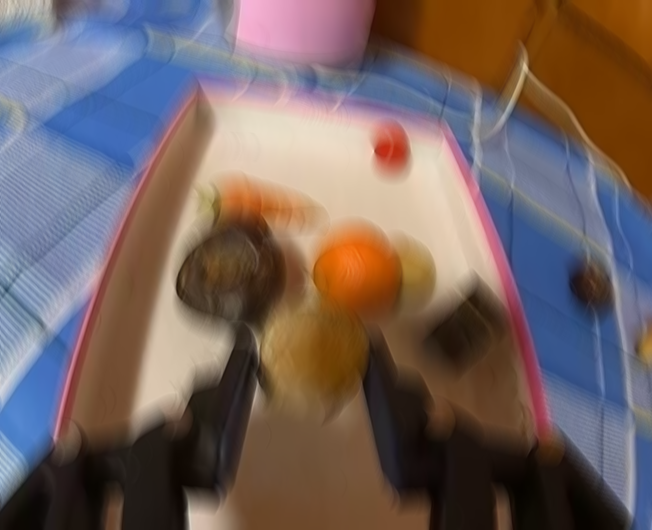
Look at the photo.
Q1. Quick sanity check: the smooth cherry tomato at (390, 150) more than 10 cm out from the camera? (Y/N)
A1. Y

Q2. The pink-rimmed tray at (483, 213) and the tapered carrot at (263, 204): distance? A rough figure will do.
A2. 13 cm

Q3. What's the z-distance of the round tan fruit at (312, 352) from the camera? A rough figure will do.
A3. 10 cm

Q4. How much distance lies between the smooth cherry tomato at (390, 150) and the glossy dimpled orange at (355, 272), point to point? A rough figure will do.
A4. 13 cm

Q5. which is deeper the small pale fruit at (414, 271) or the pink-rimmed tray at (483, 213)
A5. the pink-rimmed tray

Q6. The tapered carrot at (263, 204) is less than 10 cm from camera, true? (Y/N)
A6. N

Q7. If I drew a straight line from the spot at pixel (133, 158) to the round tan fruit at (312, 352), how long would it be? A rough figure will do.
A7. 19 cm

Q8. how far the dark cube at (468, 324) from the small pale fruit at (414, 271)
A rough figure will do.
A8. 4 cm

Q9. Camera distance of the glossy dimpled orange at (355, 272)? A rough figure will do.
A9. 15 cm

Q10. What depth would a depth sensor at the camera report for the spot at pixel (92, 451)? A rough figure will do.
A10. 6 cm

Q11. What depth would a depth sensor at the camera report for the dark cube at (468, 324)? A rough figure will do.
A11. 15 cm

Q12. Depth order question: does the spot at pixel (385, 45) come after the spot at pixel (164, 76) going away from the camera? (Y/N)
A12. Y

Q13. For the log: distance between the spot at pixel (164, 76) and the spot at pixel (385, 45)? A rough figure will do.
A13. 30 cm

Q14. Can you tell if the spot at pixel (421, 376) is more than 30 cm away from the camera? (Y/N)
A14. N

